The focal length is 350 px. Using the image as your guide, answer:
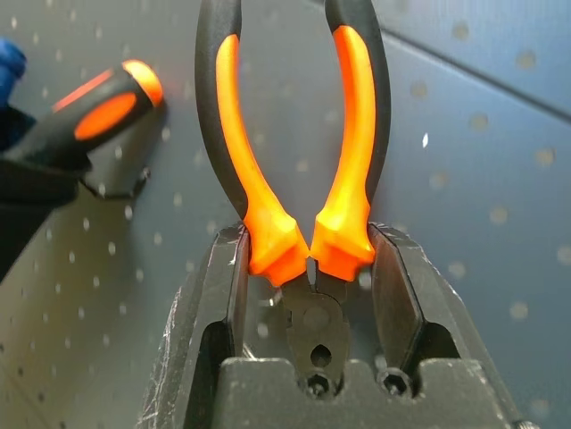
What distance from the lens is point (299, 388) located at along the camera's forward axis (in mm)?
67

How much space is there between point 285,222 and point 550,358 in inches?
3.93

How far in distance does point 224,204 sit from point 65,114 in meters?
0.079

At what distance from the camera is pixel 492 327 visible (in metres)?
0.124

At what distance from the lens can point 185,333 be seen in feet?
0.274

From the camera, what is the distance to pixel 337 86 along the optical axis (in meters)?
0.146

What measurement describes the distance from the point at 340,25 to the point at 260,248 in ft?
0.250

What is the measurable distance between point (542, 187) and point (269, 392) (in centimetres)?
11.3

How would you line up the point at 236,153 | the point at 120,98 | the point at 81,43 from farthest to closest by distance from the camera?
the point at 81,43, the point at 120,98, the point at 236,153

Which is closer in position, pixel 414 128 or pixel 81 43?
pixel 414 128

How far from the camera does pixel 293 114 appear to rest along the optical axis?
0.507ft

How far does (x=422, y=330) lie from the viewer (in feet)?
0.285

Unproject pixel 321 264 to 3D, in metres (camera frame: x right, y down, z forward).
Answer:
(0.015, 0.018, 0.124)

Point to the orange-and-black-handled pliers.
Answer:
(350,179)

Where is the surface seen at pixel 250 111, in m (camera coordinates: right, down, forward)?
(-0.014, -0.048, 0.163)

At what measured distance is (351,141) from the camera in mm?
117

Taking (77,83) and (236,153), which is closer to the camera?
(236,153)

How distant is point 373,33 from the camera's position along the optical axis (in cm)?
11.0
